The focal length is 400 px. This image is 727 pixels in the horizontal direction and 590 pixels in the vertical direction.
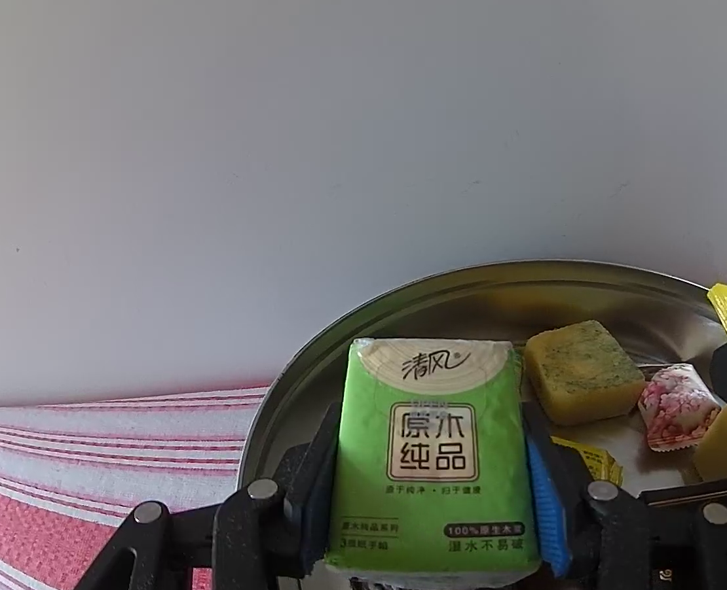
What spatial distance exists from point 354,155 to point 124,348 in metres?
0.24

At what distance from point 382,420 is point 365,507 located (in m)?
0.02

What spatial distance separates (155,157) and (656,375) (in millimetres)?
341

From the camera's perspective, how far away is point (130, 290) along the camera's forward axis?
273mm

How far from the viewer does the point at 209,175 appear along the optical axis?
0.24 m

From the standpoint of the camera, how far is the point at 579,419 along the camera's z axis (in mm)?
193

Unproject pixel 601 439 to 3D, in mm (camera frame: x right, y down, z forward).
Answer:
(130, 82, 186)

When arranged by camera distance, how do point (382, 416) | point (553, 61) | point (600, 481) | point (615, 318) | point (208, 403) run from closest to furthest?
point (600, 481), point (382, 416), point (553, 61), point (615, 318), point (208, 403)

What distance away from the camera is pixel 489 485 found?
8.1 cm

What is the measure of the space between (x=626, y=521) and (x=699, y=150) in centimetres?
33.8

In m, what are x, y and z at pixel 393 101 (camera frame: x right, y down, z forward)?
(0.015, -0.116, 0.223)

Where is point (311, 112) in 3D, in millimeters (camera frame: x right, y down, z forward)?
(-34, -109, 224)

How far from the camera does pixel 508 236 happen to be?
0.884 feet

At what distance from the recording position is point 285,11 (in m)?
0.19

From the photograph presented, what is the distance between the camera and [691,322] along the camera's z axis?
7.89 inches

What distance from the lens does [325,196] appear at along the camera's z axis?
251mm

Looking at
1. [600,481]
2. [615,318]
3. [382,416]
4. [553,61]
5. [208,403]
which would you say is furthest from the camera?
[208,403]

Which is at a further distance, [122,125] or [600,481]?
[122,125]

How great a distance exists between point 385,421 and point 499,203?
0.21 meters

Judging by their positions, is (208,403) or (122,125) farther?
(208,403)

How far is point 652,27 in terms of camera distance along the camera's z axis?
18.8cm

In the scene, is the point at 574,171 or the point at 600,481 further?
the point at 574,171

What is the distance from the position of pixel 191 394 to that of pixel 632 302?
339 mm
